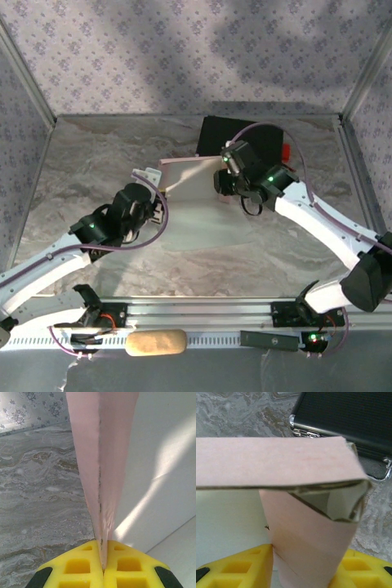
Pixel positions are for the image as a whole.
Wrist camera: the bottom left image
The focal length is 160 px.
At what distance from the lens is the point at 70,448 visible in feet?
1.543

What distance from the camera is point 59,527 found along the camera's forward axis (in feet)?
1.098

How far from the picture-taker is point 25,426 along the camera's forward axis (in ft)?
1.751

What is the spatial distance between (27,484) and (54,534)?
0.152 m

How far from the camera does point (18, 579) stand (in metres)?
0.281

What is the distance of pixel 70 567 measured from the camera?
7.0 centimetres

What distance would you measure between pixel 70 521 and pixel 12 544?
121 mm

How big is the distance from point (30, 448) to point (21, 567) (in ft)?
1.069

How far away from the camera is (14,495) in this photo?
37.9 cm

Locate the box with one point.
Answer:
[102,473]

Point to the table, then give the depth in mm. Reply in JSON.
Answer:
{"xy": [20, 494], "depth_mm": 381}

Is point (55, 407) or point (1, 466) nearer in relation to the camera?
point (1, 466)

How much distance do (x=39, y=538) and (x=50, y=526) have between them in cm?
3.0

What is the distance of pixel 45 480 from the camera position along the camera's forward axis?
15.88 inches

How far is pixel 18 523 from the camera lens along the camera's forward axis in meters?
0.340

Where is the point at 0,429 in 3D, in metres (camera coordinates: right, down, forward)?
(-0.314, -0.194, 0.513)

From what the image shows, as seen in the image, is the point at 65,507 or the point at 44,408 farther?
the point at 44,408

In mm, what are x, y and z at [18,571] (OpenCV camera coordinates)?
(-142, 148, 288)

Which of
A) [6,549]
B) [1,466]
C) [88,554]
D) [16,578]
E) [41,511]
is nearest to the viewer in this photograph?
[88,554]
